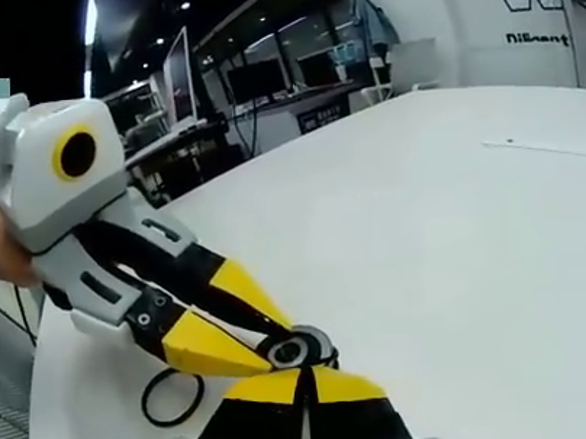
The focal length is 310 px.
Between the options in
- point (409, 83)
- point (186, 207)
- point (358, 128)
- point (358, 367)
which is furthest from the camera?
point (409, 83)

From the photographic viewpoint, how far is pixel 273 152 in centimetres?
67.2

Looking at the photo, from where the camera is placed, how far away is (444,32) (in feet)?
6.105

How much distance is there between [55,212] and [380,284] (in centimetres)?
19.4

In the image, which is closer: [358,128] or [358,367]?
[358,367]

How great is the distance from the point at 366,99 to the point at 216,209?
1.966m

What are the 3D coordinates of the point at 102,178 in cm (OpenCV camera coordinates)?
(-10.5, -2.3, 14.5)

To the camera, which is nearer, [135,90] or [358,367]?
[358,367]

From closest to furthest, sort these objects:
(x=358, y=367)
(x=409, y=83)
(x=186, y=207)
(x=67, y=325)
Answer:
(x=358, y=367) → (x=67, y=325) → (x=186, y=207) → (x=409, y=83)

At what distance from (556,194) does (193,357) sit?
30.1cm

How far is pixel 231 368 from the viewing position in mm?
122

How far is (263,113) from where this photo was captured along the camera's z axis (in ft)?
6.796

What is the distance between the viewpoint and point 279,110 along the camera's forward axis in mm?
1995

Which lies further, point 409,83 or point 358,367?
point 409,83

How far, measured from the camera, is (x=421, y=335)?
0.471ft

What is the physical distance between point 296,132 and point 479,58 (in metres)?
1.305

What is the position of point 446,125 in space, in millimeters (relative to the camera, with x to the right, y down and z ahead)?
(273, -170, 484)

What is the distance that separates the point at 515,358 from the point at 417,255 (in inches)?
4.24

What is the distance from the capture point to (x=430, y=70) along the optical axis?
6.612 feet

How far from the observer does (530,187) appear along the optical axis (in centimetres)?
22.5

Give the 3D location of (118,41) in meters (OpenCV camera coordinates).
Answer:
(-0.513, -0.527, 0.685)

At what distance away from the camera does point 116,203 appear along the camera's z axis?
167mm

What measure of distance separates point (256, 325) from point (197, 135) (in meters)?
0.651
